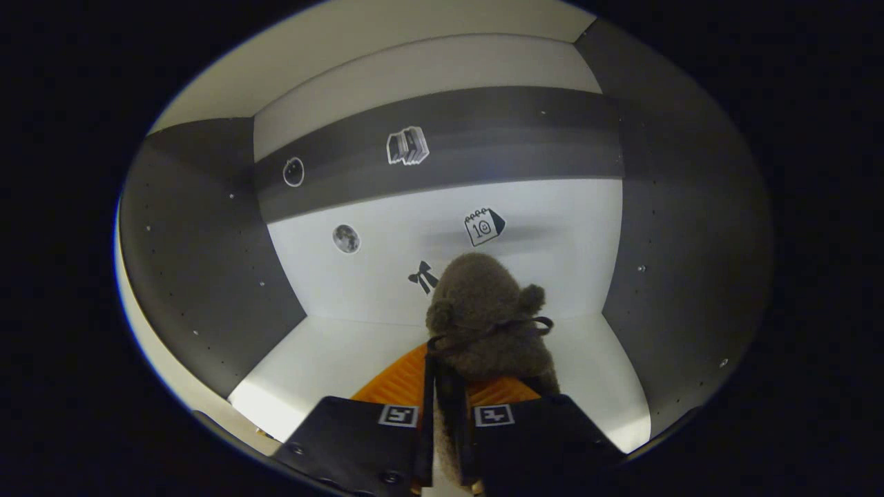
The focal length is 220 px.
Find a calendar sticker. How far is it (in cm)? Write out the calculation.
Location: (484, 226)
Edges: (467, 233), (500, 216)
Size in pixels = √((500 − 467)² + (233 − 216)²) = 37 px
True size ≈ 4.0 cm
Depth = focal length × true size ÷ size in pixels = 220 × 4.0 ÷ 37 = 23.8 cm
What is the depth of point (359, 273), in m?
0.276
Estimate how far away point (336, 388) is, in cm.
19.1
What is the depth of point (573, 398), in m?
0.141
